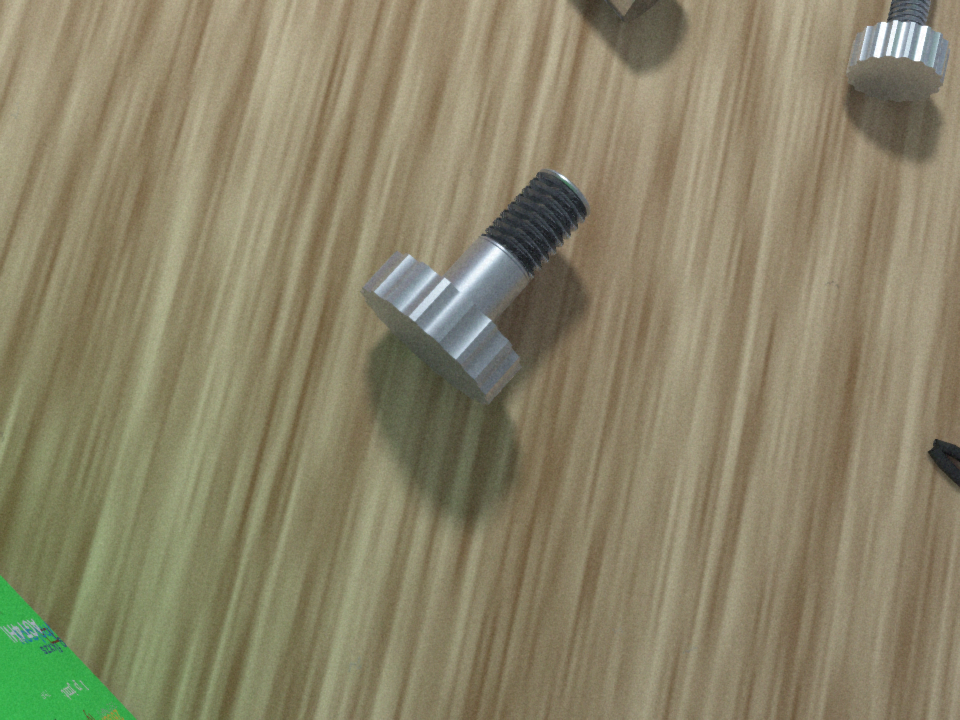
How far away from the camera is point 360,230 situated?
323mm

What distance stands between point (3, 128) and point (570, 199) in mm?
172

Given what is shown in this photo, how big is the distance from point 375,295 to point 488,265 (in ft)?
0.106

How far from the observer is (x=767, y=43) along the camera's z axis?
344mm

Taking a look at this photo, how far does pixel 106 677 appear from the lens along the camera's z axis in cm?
29.7

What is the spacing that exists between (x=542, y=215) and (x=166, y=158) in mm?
118

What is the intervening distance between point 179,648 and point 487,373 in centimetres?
11.9

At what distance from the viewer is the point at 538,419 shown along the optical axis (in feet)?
1.045

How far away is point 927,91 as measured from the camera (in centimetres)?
33.1

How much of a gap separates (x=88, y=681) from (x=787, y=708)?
199mm

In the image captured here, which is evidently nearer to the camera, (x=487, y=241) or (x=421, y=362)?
(x=487, y=241)

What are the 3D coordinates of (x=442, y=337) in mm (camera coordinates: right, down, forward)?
(-10, -6, 272)

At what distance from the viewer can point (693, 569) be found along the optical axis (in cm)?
31.5

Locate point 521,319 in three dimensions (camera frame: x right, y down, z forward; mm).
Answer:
(13, -12, 323)

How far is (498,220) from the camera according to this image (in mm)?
298

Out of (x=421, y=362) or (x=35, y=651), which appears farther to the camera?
(x=421, y=362)

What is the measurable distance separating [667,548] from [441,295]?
0.351 feet

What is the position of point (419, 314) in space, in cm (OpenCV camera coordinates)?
(-1.6, -1.2, 27.2)

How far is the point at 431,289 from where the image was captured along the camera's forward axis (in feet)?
0.900

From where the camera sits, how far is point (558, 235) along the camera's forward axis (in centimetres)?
29.7
